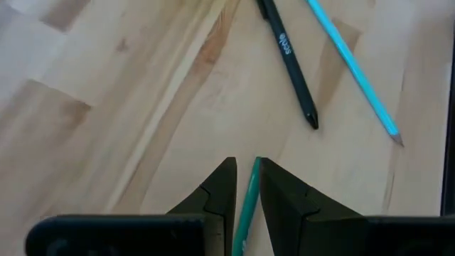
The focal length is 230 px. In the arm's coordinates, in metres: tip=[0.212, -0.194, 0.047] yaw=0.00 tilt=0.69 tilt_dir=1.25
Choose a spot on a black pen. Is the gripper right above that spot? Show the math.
Black pen: pixel (291, 60)
Where the gripper would land: (226, 179)
Gap right in the picture ~ 0.052 m
Gap up in the picture ~ 0.093 m
Picture right, in the arm's axes = (cos(yaw), sin(yaw)) = (cos(0.00), sin(0.00)) = (1.000, 0.000)
Picture up, in the arm's axes = (-sin(yaw), cos(yaw)) = (0.000, 1.000)
Move = gap right * picture right + gap up * picture up = 0.052 * (1.000, 0.000) + 0.093 * (0.000, 1.000) = (0.052, 0.093) m
New position = tip + move = (0.212, -0.194) + (0.052, 0.093) = (0.264, -0.101) m
Length of the move = sqrt(0.052**2 + 0.093**2) = 0.107 m
Lined up (within 0.02 m)? 0.107 >= 0.02, so no
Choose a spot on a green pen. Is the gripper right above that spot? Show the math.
Green pen: pixel (246, 206)
Where the gripper would land: (226, 179)
Gap right in the picture ~ 0.014 m
Gap up in the picture ~ -0.018 m
Picture right, in the arm's axes = (cos(yaw), sin(yaw)) = (cos(0.00), sin(0.00)) = (1.000, 0.000)
Picture up, in the arm's axes = (-sin(yaw), cos(yaw)) = (0.000, 1.000)
Move = gap right * picture right + gap up * picture up = 0.014 * (1.000, 0.000) + (-0.018) * (0.000, 1.000) = (0.014, -0.018) m
New position = tip + move = (0.212, -0.194) + (0.014, -0.018) = (0.226, -0.212) m
Length of the move = sqrt(0.014**2 + (-0.018)**2) = 0.023 m
Lined up (within 0.02 m)? 0.023 >= 0.02, so no
